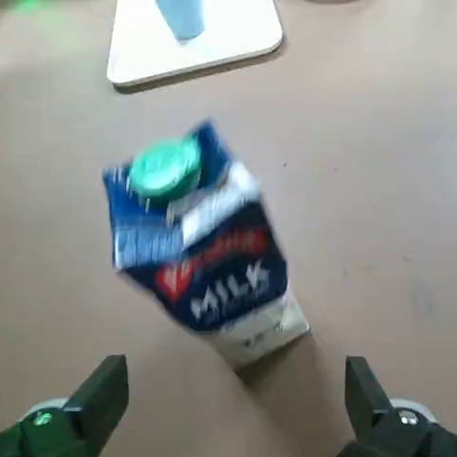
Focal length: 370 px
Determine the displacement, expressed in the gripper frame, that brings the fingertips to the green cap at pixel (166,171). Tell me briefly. Move the gripper 35 millimetres left, 80 millimetres up and 24 millimetres forward.
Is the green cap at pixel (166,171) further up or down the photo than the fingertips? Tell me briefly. The green cap at pixel (166,171) is further up in the photo.
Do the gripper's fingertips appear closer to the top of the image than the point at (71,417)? Yes.
